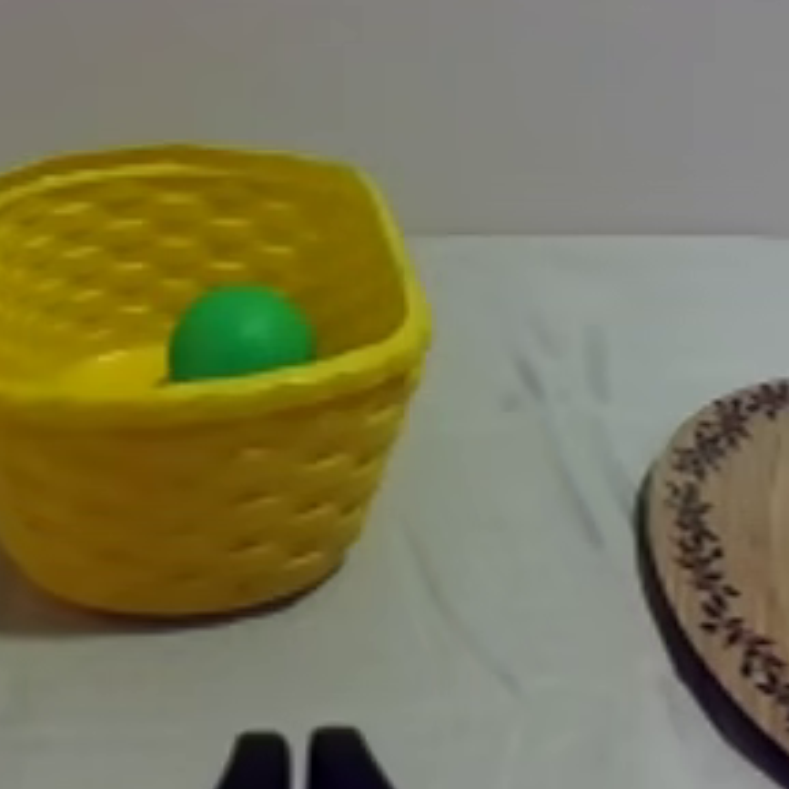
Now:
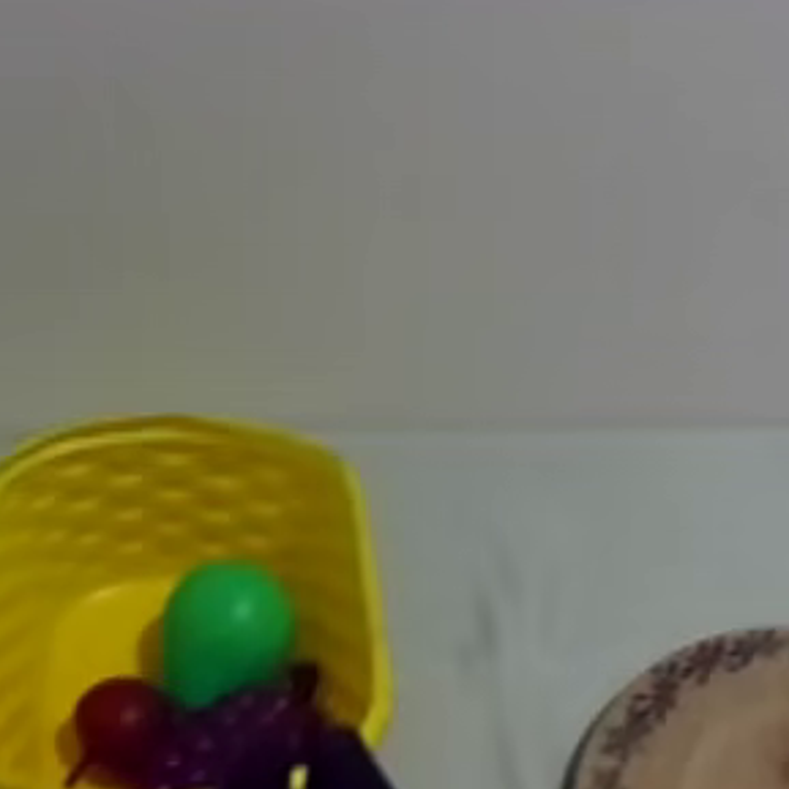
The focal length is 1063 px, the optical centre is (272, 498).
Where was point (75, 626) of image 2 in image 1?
[72, 386]
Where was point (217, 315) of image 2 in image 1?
[219, 110]
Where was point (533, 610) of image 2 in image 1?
[577, 366]
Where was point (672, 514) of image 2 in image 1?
[712, 296]
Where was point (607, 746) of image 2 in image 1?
[680, 464]
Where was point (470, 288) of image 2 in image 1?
[476, 74]
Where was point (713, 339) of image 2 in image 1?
[730, 133]
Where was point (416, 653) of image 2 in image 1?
[453, 403]
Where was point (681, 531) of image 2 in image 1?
[723, 308]
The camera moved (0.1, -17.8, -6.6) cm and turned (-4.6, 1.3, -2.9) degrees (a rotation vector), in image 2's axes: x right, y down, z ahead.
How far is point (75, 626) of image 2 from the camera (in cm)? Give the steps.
Same point in image 1: (72, 386)
Lens distortion: small
With the camera's turn undone = (72, 386) rotated by (4.6, -1.3, 2.9) degrees = (53, 287)
Shift in y = 287 − 626 = -339 px
Pixels from centre = 287 − 498 = -211 px
Depth = (focal length × move down − pixels from centre × move ahead) / shift = (1063 × (-17.8) − (-211) × (-6.6)) / (-339) = (-18921.4 − 1392.6) / (-339) = -20314 / (-339) = 59.9 cm
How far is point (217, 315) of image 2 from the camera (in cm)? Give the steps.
Same point in image 1: (219, 110)
Lens distortion: too large to triangulate
Estimated depth ≈ 67.9 cm
